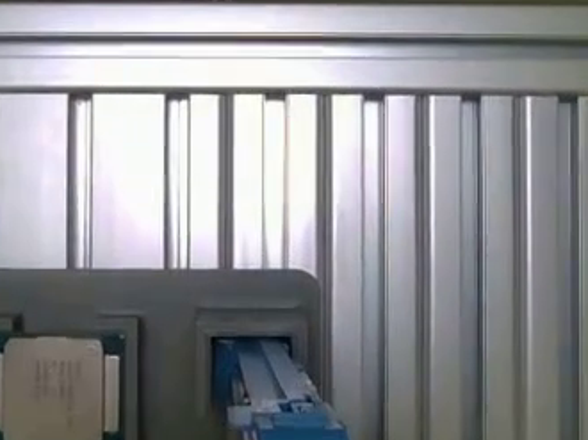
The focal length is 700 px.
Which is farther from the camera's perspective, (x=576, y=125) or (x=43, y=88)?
(x=576, y=125)

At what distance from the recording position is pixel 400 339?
28.7cm

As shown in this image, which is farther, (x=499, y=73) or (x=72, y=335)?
(x=499, y=73)

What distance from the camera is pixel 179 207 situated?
280 millimetres

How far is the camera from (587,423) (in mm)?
294

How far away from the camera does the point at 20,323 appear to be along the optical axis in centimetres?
26.3

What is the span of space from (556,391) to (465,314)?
1.90 inches

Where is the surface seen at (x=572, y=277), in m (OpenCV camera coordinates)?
(0.113, 0.023, 0.296)

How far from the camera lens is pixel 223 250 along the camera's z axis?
11.07 inches

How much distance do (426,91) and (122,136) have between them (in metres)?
0.125

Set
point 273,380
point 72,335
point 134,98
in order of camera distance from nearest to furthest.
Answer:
point 273,380 → point 72,335 → point 134,98

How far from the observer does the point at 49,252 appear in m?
0.274

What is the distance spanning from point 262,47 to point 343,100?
3.9 centimetres

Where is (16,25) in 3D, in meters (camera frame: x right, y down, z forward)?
(-0.112, -0.079, 0.273)

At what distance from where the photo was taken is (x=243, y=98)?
28.4cm

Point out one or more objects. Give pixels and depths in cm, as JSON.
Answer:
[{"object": "small square silver chip", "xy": [56, 394], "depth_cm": 25.2}]

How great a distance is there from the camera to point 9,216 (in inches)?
10.75
